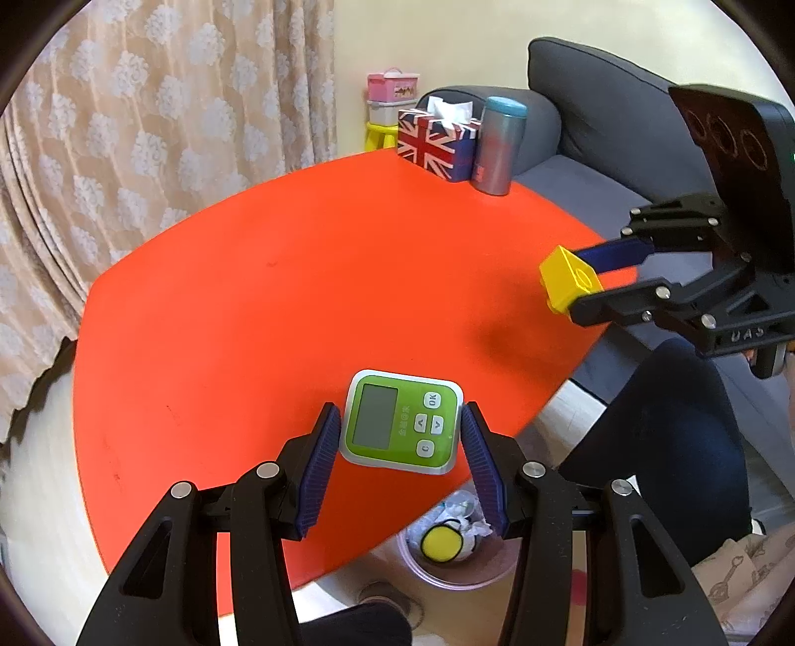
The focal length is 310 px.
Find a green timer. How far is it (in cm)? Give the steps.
Pixel: (401, 422)
Opposite edges: (345, 414), (458, 430)
Span in the image = sqrt((458 - 345)**2 + (430 - 414)**2) = 114 px
Physical span ~ 4.6 cm
Distance = focal length * physical span / span in the image = 310 * 4.6 / 114 = 12.5 cm
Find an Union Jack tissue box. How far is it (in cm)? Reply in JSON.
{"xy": [437, 144], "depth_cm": 42.8}
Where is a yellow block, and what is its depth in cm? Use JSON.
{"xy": [567, 279], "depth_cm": 13.4}
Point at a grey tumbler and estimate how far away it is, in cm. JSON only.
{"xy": [501, 133], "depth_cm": 35.5}
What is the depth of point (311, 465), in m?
0.083
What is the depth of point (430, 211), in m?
0.394
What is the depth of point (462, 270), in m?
0.321
